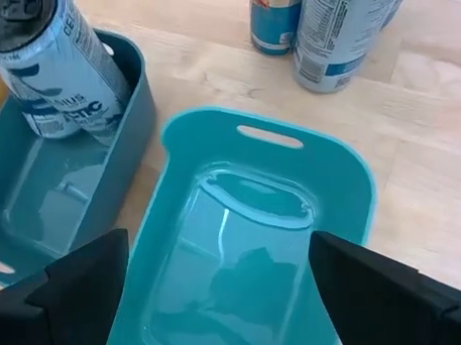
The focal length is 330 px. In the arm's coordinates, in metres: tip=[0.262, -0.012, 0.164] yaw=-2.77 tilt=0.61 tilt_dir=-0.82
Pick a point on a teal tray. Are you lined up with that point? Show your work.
Teal tray: pixel (254, 242)
Where the gripper would land if lowered vertically: (254, 247)
Offset right in the picture ≈ 0.001 m
Offset up in the picture ≈ 0.004 m
Picture right, in the arm's axes = (cos(yaw), sin(yaw)) = (cos(-2.77), sin(-2.77)) = (-0.932, -0.363)
Picture up, in the arm's axes = (-sin(yaw), cos(yaw)) = (0.363, -0.932)
Move = offset right × picture right + offset up × picture up = 0.001 × (-0.932, -0.363) + 0.004 × (0.363, -0.932) = (0.001, -0.004) m
New position = tip + move = (0.262, -0.012) + (0.001, -0.004) = (0.263, -0.016) m
Length of the move = √(0.001² + (-0.004)²) = 0.004 m
Lined up (within 0.02 m)? 0.004 < 0.02, so yes
